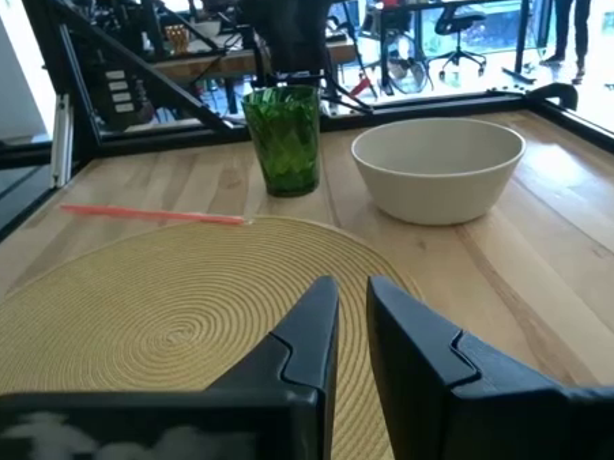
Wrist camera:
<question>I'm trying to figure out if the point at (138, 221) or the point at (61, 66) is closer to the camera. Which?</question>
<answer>point at (138, 221)</answer>
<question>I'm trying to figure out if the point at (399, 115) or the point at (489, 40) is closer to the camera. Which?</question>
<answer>point at (399, 115)</answer>
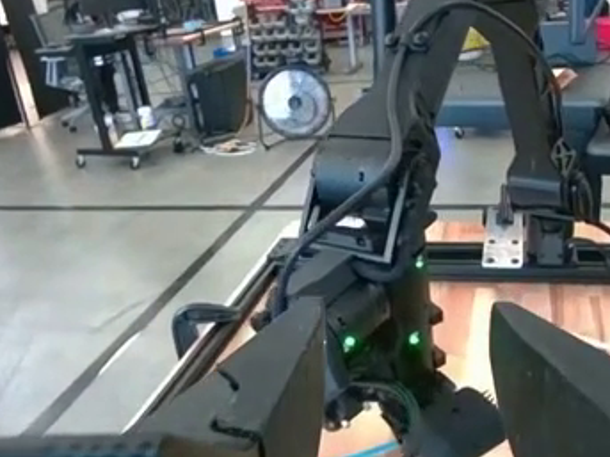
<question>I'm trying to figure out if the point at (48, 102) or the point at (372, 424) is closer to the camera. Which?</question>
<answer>point at (372, 424)</answer>
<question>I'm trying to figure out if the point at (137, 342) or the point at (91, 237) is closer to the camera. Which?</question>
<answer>point at (137, 342)</answer>
